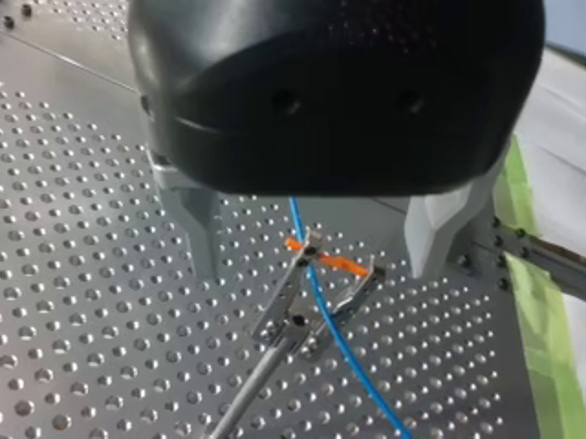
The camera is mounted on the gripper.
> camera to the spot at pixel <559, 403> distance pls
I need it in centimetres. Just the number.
43.2
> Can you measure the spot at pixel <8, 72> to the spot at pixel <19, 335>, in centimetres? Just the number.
24.5
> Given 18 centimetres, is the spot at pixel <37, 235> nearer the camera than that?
Nope.
